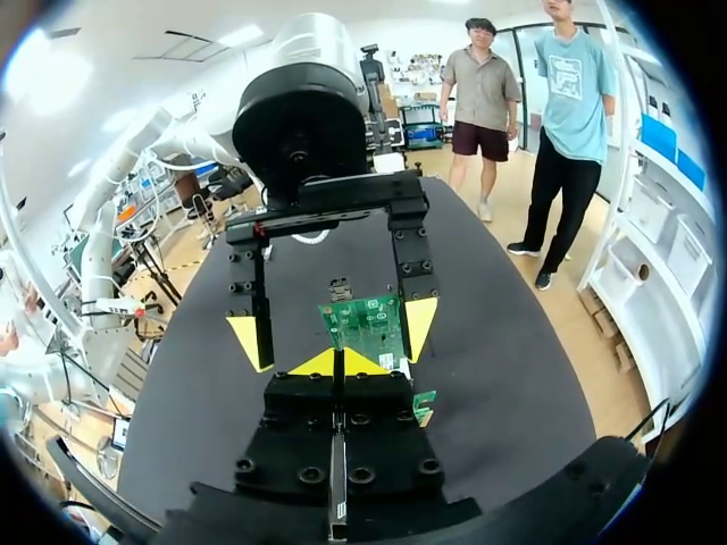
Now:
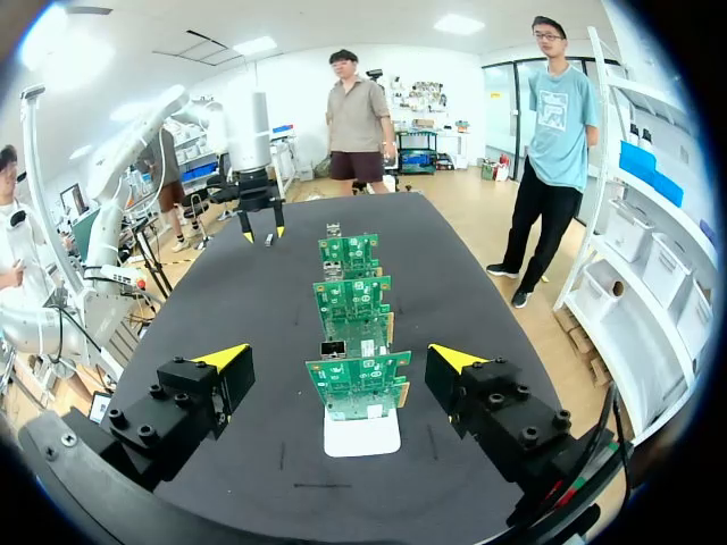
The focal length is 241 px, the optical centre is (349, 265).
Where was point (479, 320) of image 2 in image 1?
[525, 356]
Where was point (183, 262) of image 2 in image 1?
[192, 265]
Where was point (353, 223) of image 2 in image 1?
[364, 222]
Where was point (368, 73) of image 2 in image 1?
[363, 49]
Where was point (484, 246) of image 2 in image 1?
[504, 224]
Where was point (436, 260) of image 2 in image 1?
[469, 271]
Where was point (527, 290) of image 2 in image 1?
[551, 270]
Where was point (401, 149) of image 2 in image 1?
[406, 124]
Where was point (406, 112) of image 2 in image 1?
[406, 87]
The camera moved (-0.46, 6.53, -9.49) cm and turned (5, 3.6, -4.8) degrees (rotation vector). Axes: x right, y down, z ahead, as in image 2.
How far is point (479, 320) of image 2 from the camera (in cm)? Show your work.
Same point in image 1: (525, 356)
Lens distortion: too large to triangulate
Depth ≈ 31.9 cm
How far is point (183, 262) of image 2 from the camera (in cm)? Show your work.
Same point in image 1: (192, 265)
Lens distortion: too large to triangulate
Depth ≈ 211.5 cm
